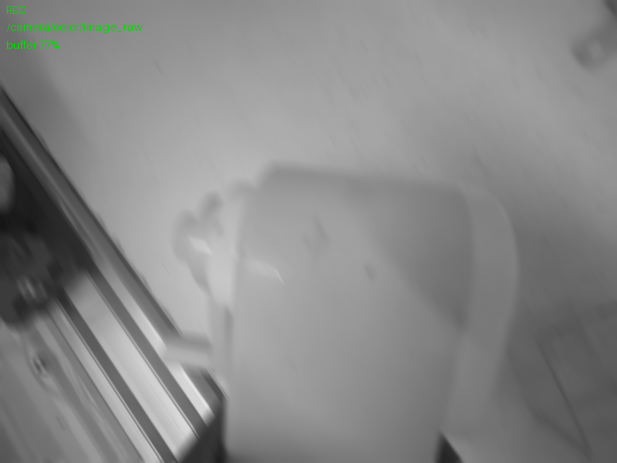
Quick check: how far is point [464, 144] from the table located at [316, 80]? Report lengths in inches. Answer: 3.9
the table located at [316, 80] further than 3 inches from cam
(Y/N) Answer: Y.
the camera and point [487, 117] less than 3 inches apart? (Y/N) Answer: N.
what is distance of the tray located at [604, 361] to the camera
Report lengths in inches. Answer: 5.7
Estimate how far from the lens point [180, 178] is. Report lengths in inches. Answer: 7.0
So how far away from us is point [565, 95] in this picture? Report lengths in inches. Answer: 6.2
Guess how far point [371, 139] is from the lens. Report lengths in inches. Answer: 6.5
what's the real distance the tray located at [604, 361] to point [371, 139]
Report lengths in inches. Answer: 6.7
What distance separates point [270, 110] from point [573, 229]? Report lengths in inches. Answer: 7.5
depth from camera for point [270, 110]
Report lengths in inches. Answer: 6.9
